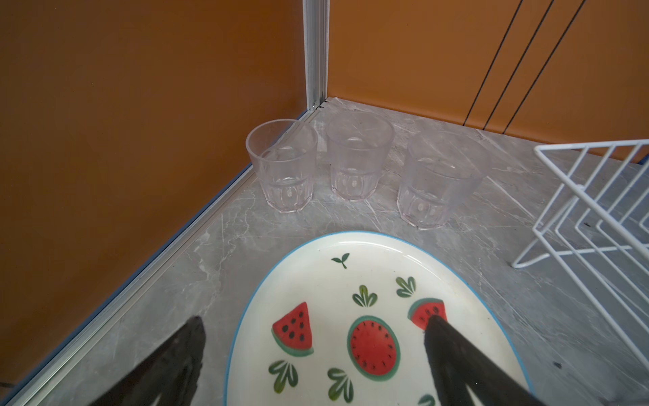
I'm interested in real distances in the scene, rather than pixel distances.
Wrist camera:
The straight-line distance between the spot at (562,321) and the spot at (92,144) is 47 cm.
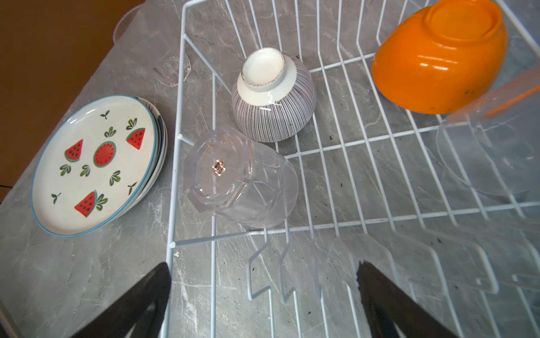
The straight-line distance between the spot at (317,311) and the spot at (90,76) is 65 cm.
